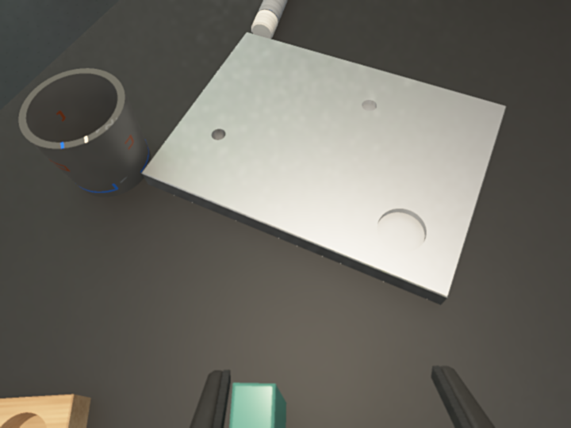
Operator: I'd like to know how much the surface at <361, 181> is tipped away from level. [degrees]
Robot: 0
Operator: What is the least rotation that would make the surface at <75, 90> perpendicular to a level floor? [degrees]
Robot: 3
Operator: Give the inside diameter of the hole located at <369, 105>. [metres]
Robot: 0.008
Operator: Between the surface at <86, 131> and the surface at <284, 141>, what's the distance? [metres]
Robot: 0.103
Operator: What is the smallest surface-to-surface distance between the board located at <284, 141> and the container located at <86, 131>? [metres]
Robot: 0.004
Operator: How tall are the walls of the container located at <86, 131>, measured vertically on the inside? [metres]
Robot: 0.035
